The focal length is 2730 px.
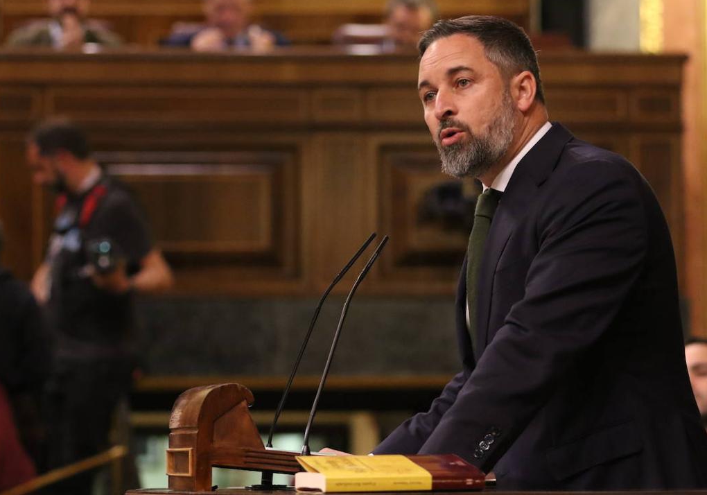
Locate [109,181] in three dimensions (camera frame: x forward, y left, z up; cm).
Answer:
(1095, 98, 27)

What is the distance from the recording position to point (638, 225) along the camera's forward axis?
409 centimetres

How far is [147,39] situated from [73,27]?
331 cm

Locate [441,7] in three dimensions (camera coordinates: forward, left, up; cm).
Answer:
(1738, -56, 152)

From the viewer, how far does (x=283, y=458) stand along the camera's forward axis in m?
3.72

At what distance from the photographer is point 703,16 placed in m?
14.2

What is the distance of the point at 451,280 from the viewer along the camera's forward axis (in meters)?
13.0

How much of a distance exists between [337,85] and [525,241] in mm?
8988

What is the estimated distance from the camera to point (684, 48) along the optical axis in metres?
14.7

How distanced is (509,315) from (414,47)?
9954mm

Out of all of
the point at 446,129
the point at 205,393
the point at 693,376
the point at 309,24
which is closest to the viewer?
the point at 205,393

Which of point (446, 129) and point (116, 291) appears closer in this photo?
point (446, 129)

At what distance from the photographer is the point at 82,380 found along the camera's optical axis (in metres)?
10.4

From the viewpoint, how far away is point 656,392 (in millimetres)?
4096

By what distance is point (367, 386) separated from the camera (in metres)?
12.6

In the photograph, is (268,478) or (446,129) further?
(446,129)

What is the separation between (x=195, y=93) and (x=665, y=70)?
2312mm

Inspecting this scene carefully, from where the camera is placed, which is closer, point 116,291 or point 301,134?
point 116,291

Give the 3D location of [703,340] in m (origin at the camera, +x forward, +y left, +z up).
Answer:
(8.30, -1.06, -0.28)

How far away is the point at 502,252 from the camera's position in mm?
4339

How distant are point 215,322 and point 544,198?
28.1 ft

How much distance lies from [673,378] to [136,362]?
21.6 ft

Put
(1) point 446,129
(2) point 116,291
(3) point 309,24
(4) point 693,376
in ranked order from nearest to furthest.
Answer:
(1) point 446,129 < (4) point 693,376 < (2) point 116,291 < (3) point 309,24
